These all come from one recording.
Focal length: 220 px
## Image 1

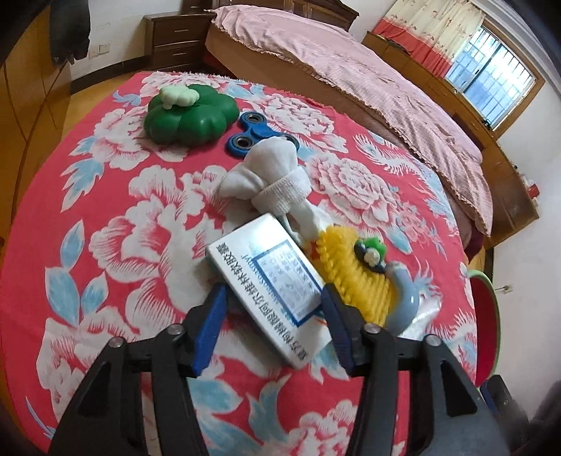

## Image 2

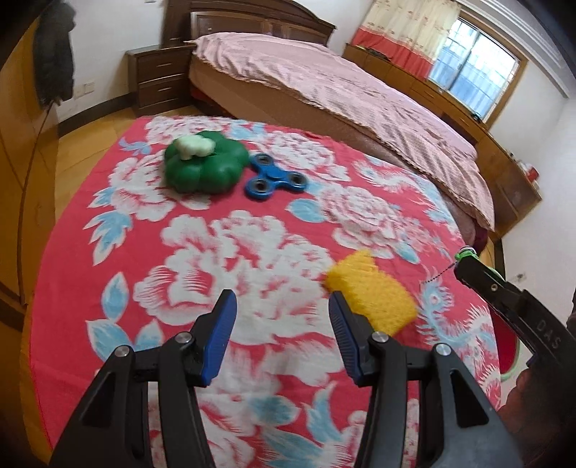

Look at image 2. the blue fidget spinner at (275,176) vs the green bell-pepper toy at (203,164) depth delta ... 4.0 cm
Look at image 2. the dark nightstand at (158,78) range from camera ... 99.2 cm
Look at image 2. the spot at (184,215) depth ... 18.4 cm
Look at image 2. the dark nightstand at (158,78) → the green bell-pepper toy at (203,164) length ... 149.1 cm
